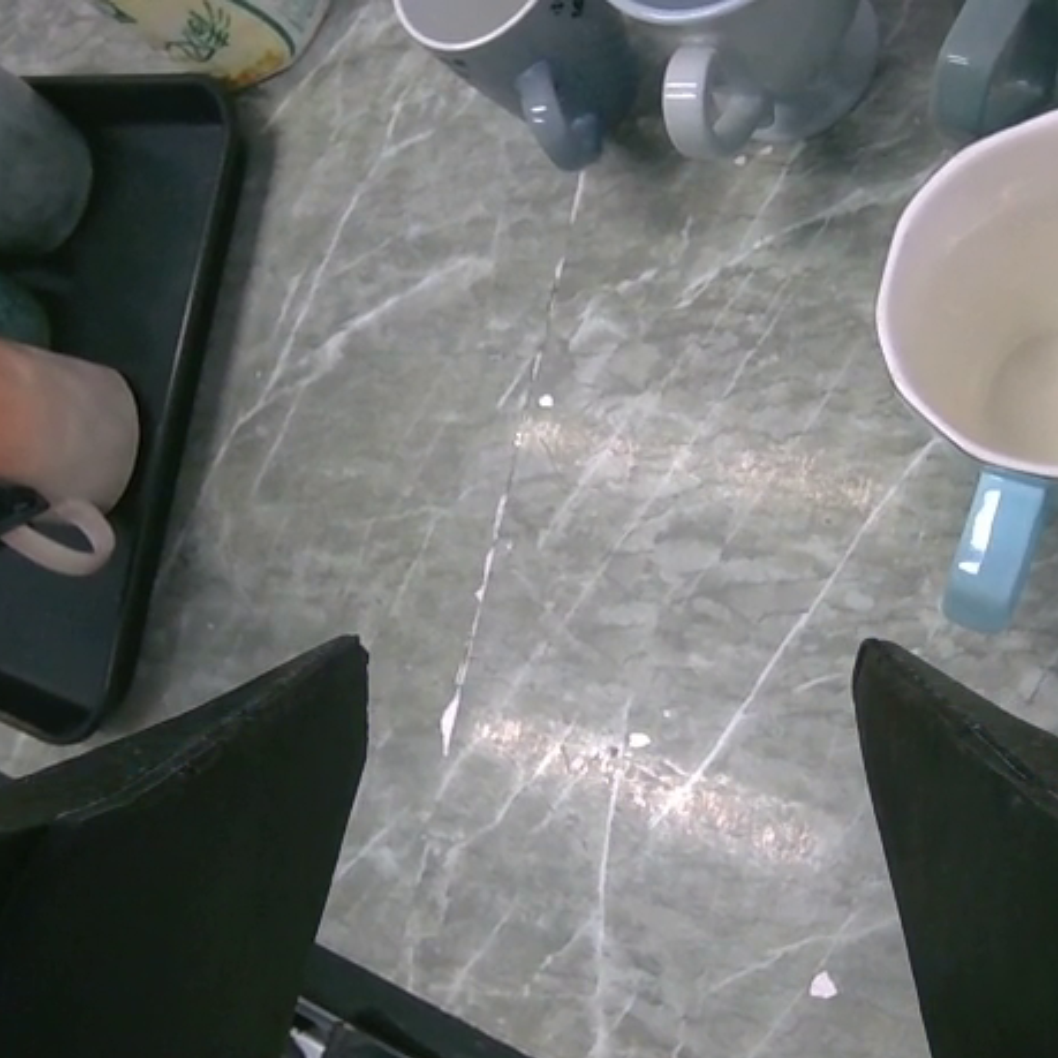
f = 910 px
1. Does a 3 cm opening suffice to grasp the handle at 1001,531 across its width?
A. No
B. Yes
B
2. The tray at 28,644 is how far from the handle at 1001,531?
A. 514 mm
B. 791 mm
A
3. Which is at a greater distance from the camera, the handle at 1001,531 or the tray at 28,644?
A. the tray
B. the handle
A
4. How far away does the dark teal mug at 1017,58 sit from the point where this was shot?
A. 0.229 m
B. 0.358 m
A
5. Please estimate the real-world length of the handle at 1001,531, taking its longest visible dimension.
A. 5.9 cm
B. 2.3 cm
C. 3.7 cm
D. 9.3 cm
C
